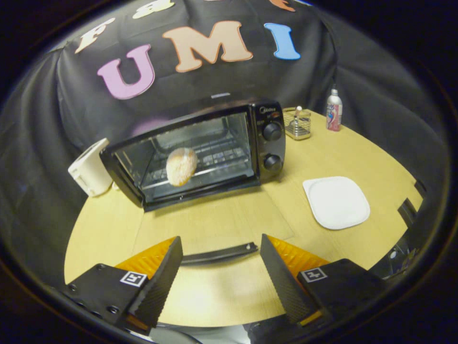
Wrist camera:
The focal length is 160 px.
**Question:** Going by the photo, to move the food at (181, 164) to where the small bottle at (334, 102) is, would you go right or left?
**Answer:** right

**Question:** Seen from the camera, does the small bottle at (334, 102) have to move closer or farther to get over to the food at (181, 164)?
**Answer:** closer

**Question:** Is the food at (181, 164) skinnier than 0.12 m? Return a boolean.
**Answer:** true

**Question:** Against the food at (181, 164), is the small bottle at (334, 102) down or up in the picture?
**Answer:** up

